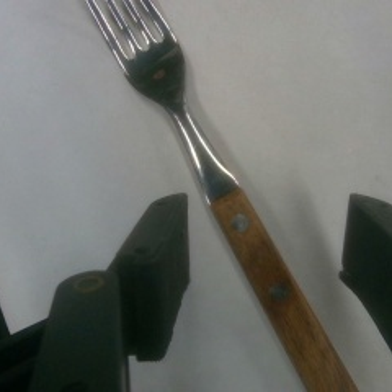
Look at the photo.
- Say the depth of the handle at pixel <248, 237>. Answer in cm. Leave out the unit.
= 12.0
- Judge whether the spot at pixel <387, 193> lies more than 30 centimeters away from the camera.
= No
- Depth of the spot at pixel <261, 281> from the viewer (cm)? Leave out the unit.
= 12.0
- the depth at the spot at pixel <147, 121> (cm)? Leave out the unit.
= 14.0
- Work out how far the spot at pixel <30, 265> is from the camera's viewpoint. Answer in cm. Leave out the unit.
= 14.7
